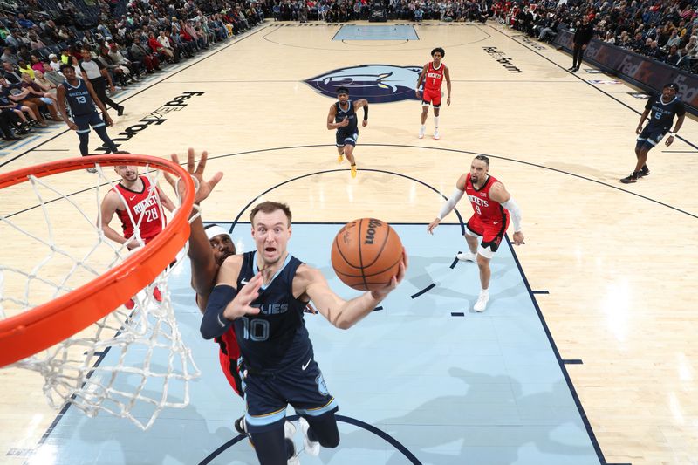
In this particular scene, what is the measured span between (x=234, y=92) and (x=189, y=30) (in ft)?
25.0

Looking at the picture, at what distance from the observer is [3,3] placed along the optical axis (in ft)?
55.1

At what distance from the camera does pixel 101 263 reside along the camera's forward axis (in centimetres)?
545

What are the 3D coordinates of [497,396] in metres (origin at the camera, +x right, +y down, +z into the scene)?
(1.26, 1.38, 3.71)

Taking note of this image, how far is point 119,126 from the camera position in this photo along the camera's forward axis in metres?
10.2

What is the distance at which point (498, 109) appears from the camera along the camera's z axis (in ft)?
35.9

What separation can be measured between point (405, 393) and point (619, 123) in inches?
360

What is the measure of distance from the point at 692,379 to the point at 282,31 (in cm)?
2361

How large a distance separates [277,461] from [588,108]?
445 inches

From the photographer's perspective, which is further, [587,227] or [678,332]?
[587,227]

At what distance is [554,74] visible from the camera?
14.1 m

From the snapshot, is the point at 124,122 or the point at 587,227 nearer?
the point at 587,227

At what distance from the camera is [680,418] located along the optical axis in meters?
3.51

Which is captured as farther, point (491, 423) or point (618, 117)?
point (618, 117)

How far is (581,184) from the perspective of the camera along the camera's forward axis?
7.21 meters

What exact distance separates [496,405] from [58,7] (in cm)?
2389

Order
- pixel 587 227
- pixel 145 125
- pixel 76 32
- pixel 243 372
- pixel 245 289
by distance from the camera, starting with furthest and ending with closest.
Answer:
pixel 76 32 → pixel 145 125 → pixel 587 227 → pixel 243 372 → pixel 245 289

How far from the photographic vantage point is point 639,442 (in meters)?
3.33

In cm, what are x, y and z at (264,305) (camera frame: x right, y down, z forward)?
(-46, 40, 240)

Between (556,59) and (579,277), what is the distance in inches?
549

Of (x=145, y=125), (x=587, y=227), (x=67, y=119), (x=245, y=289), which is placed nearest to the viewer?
(x=245, y=289)

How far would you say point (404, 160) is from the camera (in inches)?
323

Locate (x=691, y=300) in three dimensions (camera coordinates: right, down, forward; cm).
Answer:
(367, 73, 471)
